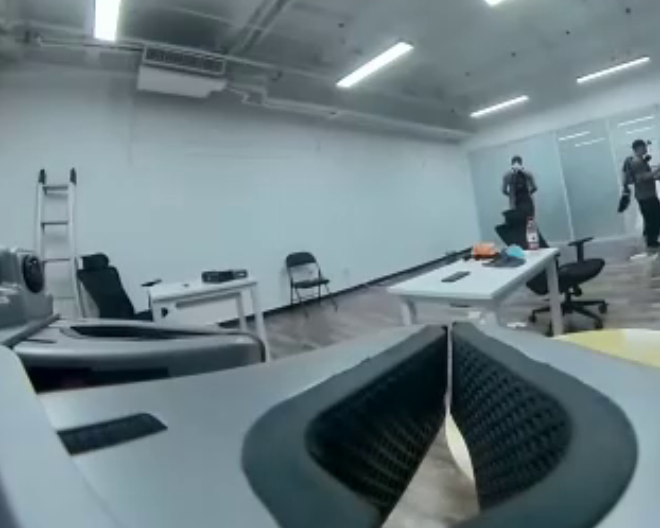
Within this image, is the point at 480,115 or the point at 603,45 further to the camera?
the point at 480,115

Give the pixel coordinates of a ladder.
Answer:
(56, 223)

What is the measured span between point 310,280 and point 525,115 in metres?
5.097

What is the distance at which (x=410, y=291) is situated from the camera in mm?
1588

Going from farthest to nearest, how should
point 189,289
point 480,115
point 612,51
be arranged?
1. point 480,115
2. point 612,51
3. point 189,289

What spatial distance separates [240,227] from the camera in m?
4.486

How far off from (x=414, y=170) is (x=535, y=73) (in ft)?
10.671

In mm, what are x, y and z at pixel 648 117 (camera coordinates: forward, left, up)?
(3236, -5236, 2192)

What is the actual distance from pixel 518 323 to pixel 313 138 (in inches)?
155.54

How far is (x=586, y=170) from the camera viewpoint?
4439mm

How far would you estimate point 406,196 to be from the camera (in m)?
5.934

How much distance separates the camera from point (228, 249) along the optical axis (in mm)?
4411

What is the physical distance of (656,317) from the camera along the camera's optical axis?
170.7cm

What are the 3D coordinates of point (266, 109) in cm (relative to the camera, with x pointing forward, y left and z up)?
(454.8, 104.0, 217.8)

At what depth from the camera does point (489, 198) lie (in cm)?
630.9

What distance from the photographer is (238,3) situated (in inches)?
109.11

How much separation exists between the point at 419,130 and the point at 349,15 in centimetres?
284.8

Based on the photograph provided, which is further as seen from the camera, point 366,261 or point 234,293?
point 366,261
